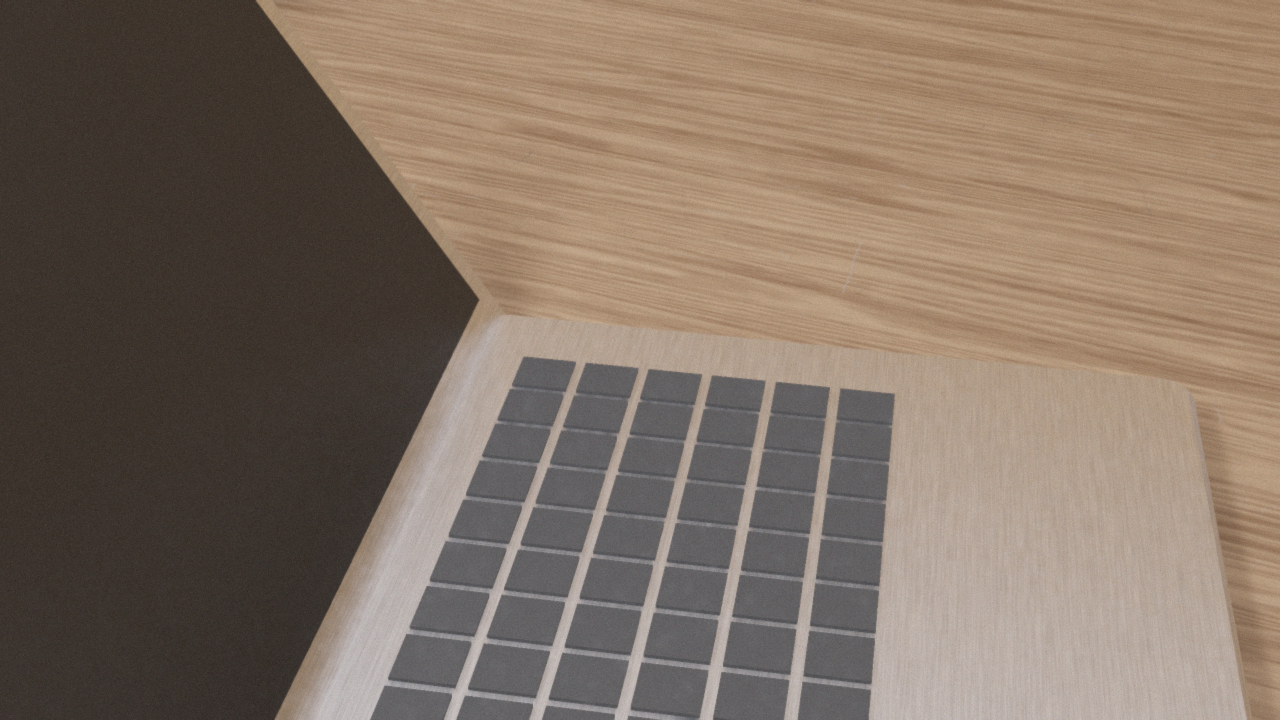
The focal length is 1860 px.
Operator: Looking at this photo, would you say the spot at pixel (790, 147) is nearer to the camera than the spot at pixel (1230, 666)?
Robot: no
Operator: What distance separates the spot at pixel (401, 384) from the camera, in centimetres?
Robot: approx. 51 centimeters
Operator: Depth reading at the spot at pixel (34, 631), in centimetres?
Robot: approx. 36 centimeters
Operator: Which sits closer to the camera, the spot at pixel (579, 479) or the spot at pixel (502, 157), in this frame?
Robot: the spot at pixel (579, 479)
Operator: The spot at pixel (34, 631) and the spot at pixel (579, 479): distance, in centimetres?
Robot: approx. 18 centimeters
